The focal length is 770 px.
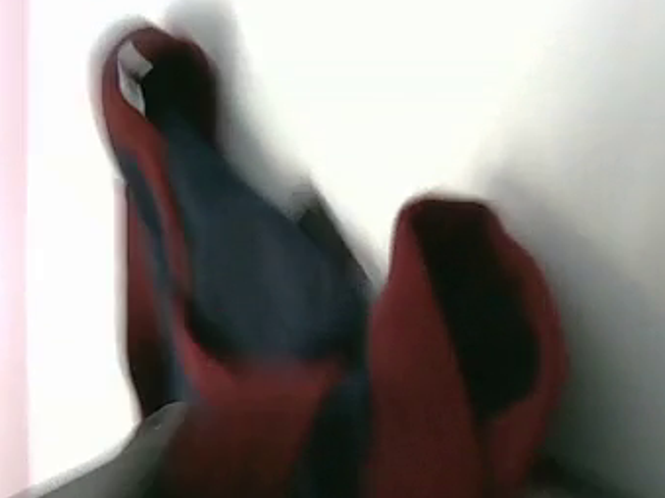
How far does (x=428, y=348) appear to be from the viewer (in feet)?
0.392

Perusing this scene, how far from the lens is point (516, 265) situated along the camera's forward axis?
0.129m

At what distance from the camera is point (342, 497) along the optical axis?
12.8 cm

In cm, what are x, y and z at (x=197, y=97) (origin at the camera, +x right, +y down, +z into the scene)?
(-4.6, -5.0, 24.6)

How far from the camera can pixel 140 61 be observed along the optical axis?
0.245 metres

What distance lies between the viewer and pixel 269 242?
0.188 metres

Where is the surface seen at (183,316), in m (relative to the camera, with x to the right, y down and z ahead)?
(-0.044, 0.020, 0.211)

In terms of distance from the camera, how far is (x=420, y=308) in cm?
12.2

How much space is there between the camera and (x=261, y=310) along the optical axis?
18.4cm

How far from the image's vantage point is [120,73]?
0.245 metres

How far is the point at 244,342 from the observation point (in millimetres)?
187

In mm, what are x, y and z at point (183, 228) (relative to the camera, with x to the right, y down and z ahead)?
(-45, -6, 214)
